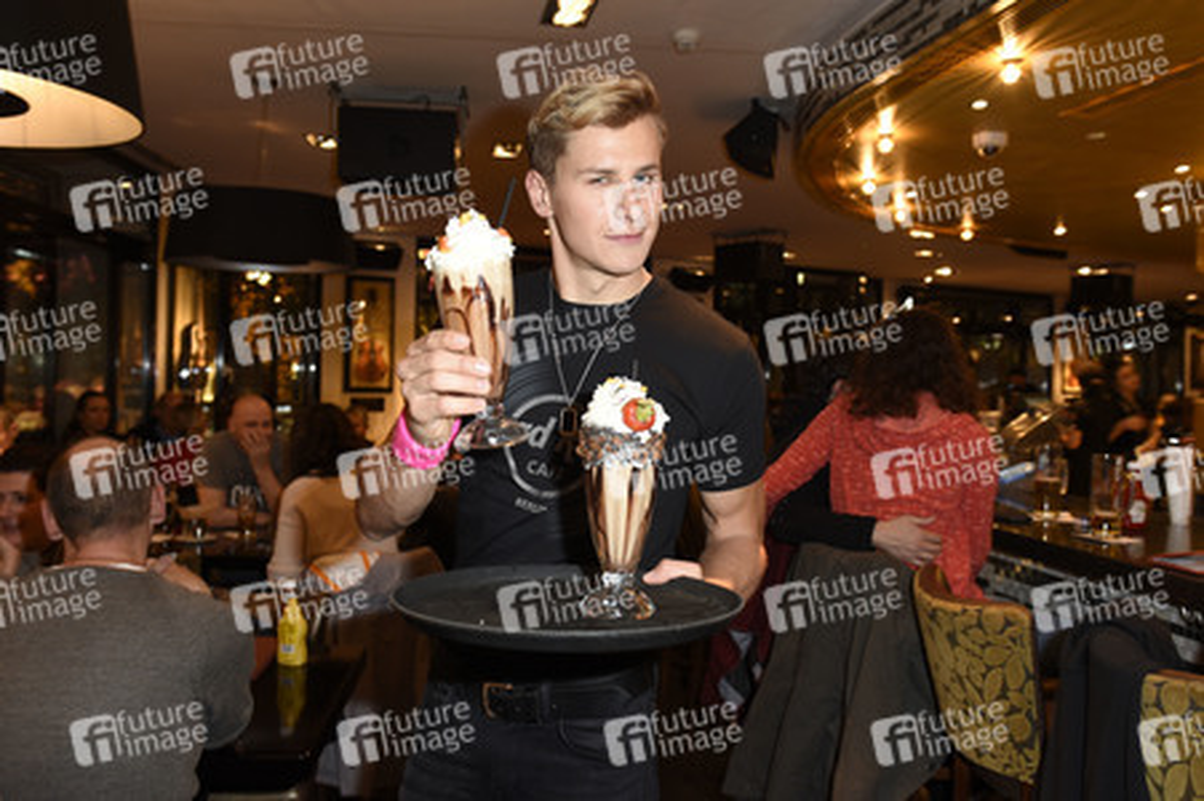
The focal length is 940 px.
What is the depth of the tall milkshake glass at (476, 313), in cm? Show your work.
Edges: (466, 209), (484, 449)
Actual size ≈ 24.2 cm
Size in pixels = sqrt((484 - 466)^2 + (449 - 209)^2) = 241 px
Depth = focal length * actual size / size in pixels = 940 * 24.2 / 241 = 94.4 cm
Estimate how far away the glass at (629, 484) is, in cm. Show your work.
Edges: (627, 377), (609, 619)
Actual size ≈ 25.3 cm
Size in pixels = sqrt((627 - 609)^2 + (619 - 377)^2) = 243 px
Depth = focal length * actual size / size in pixels = 940 * 25.3 / 243 = 97.9 cm
